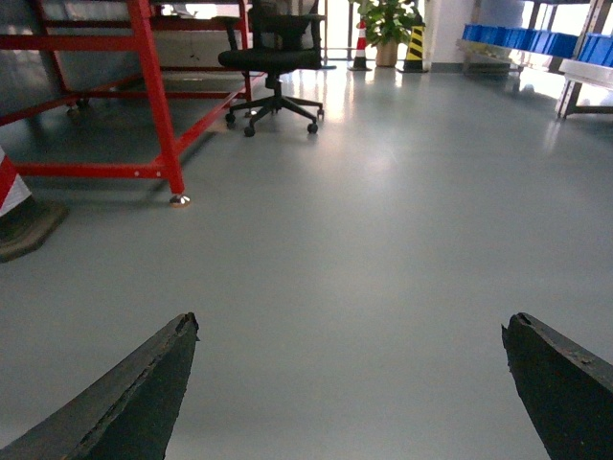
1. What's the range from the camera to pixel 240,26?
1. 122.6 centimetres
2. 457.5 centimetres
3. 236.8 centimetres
3
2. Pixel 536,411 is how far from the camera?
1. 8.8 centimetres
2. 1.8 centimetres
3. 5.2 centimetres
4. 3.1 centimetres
1
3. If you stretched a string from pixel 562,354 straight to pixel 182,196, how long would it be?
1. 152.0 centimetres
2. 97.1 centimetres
1
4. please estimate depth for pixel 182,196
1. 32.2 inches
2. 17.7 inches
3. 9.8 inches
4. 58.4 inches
4
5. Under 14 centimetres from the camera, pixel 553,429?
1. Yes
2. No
1
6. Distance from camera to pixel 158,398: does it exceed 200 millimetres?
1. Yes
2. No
2
